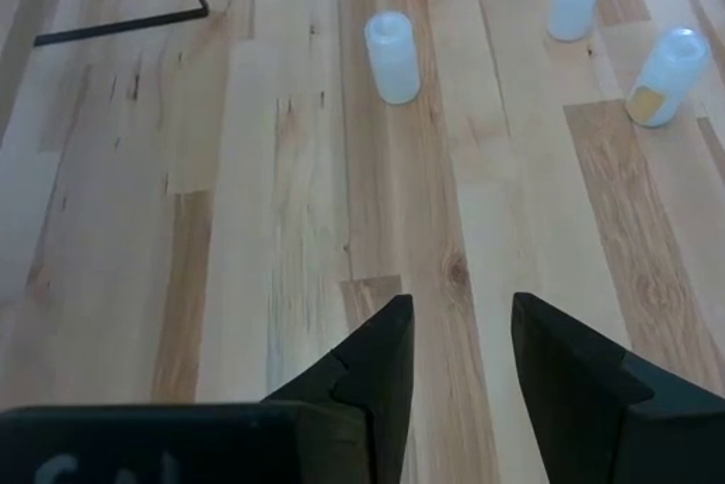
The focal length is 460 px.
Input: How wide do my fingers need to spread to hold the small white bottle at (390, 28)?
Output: 3 cm
